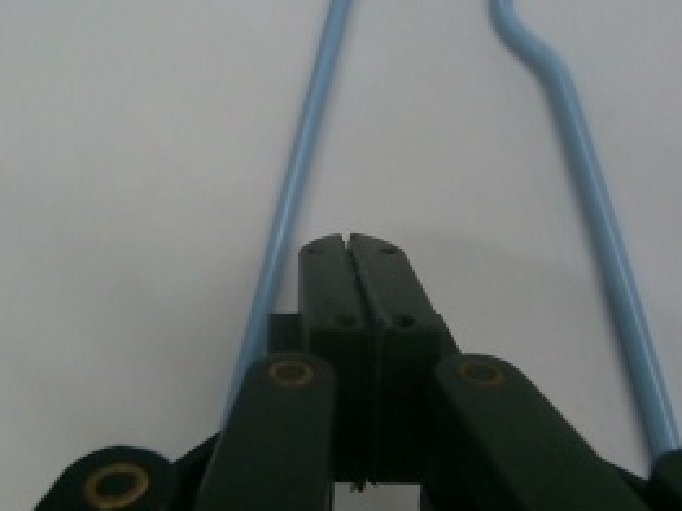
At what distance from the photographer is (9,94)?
0.136 meters

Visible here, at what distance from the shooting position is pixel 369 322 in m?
0.074

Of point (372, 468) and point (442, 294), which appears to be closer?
point (372, 468)

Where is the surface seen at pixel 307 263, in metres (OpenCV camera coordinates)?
(-0.006, 0.001, 0.090)

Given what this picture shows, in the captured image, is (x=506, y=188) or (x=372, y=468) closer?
(x=372, y=468)

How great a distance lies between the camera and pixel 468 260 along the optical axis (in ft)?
0.391

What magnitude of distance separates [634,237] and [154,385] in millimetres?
104

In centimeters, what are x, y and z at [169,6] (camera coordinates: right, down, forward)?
(-4.3, -6.2, 13.7)

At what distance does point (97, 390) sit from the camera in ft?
0.396

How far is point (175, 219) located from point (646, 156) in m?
0.101

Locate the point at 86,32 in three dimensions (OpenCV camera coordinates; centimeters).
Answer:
(-6.4, -5.7, 13.8)

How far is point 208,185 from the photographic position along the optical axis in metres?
0.127

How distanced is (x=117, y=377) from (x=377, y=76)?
0.089 m

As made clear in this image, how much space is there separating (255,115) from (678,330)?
0.321ft

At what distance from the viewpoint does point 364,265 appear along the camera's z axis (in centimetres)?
8.8

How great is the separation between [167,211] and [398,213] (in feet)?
0.171

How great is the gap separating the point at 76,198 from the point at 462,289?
3.58 inches

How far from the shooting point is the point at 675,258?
0.116 meters

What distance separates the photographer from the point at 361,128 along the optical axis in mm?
126

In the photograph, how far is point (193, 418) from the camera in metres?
0.118

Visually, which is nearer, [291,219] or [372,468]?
[372,468]
